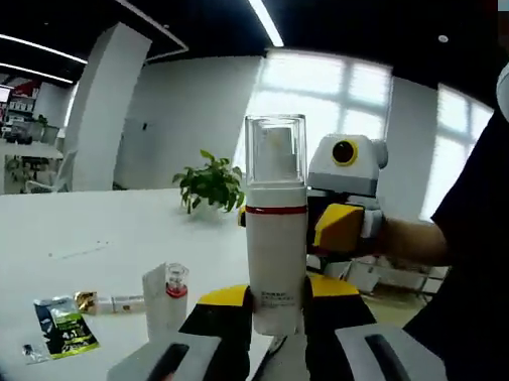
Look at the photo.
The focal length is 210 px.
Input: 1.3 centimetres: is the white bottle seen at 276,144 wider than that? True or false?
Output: True.
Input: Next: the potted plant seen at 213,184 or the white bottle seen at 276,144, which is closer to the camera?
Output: white bottle
